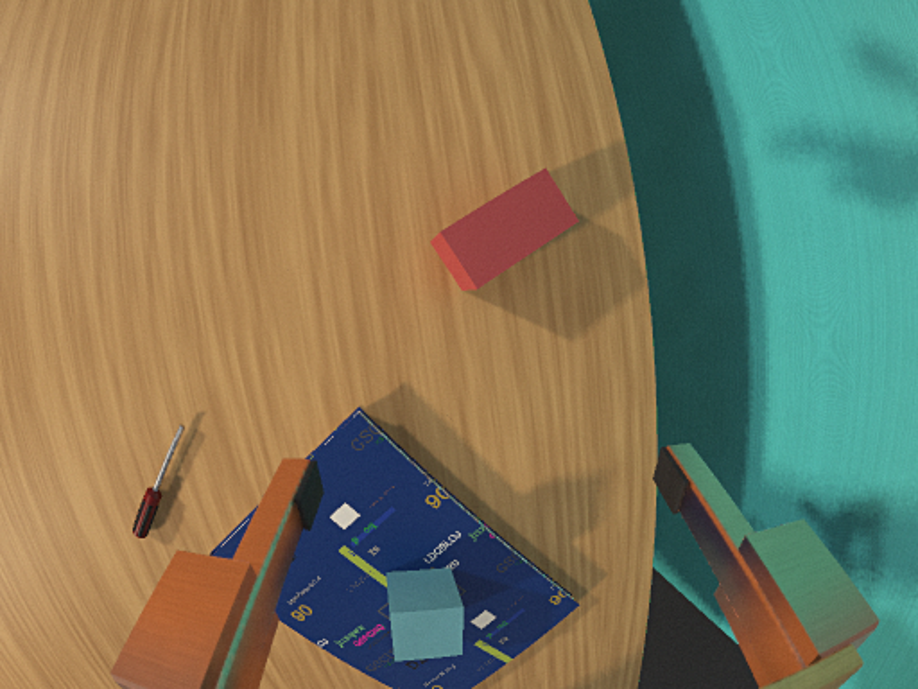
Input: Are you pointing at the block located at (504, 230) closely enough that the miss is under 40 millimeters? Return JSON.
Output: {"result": false}
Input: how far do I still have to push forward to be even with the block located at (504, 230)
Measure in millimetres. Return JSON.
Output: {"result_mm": 129}
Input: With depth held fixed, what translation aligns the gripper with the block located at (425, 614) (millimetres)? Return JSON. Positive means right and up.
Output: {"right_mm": -28, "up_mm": -145}
